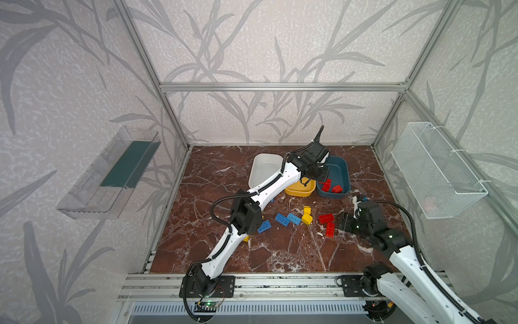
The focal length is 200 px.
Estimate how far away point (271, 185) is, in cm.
59.5
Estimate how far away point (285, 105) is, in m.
1.069
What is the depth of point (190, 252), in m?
0.838
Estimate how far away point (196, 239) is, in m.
0.869
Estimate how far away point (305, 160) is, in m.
0.669
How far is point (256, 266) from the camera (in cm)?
79.9
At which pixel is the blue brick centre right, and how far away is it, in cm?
(291, 217), 93.0 cm
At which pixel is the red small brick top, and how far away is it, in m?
(337, 189), 0.988 m
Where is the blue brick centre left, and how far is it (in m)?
(281, 219), 0.907 m
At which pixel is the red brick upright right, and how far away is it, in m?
(330, 229), 0.874 m
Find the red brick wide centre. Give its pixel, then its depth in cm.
(329, 218), 91.0 cm
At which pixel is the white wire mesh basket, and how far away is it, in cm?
(442, 184), 64.2 cm
